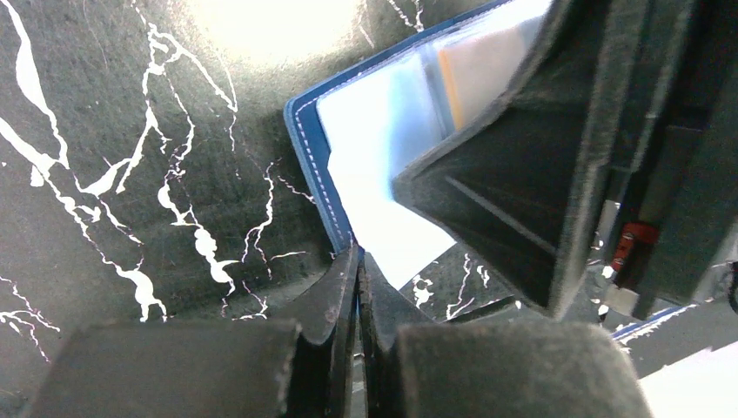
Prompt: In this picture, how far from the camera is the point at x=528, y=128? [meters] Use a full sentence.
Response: The camera sees the point at x=528, y=128 at a depth of 0.101m.

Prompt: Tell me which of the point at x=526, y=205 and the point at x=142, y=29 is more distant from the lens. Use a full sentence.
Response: In terms of distance to the camera, between the point at x=526, y=205 and the point at x=142, y=29 the larger belongs to the point at x=142, y=29.

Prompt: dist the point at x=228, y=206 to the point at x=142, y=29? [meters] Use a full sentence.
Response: distance from the point at x=228, y=206 to the point at x=142, y=29 is roughly 0.075m

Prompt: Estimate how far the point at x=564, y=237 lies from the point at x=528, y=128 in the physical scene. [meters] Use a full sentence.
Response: As the crow flies, the point at x=528, y=128 to the point at x=564, y=237 is 0.030m.

